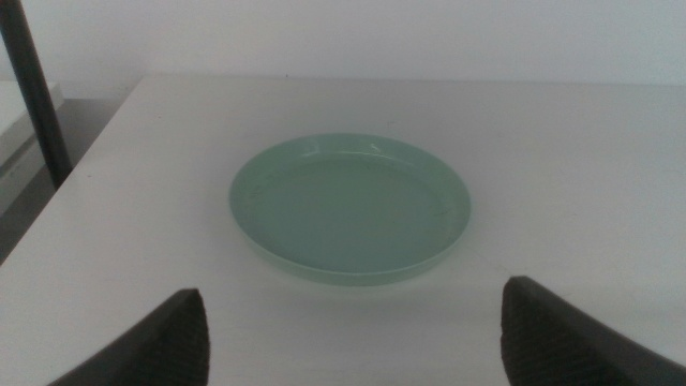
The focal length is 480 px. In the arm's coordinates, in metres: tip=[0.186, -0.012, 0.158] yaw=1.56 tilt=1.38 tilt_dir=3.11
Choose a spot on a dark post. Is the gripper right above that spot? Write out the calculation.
Dark post: at (31, 91)
Going straight down, the gripper lands: below the image
Gap right in the image ≈ -0.231 m
Gap up in the image ≈ 0.269 m
Image right, in the arm's axes = (cos(yaw), sin(yaw)) = (cos(1.56), sin(1.56)) = (0.011, 1.000)
Image up, in the arm's axes = (-sin(yaw), cos(yaw)) = (-1.000, 0.011)
Move = gap right × image right + gap up × image up = -0.231 × (0.011, 1.000) + 0.269 × (-1.000, 0.011) = (-0.272, -0.228) m
Target = tip + move = (0.186, -0.012) + (-0.272, -0.228) = (-0.086, -0.240) m
Length of the move = √((-0.272)² + (-0.228)²) = 0.355 m
Lined up (within 0.02 m)? 0.355 ≥ 0.02, so no
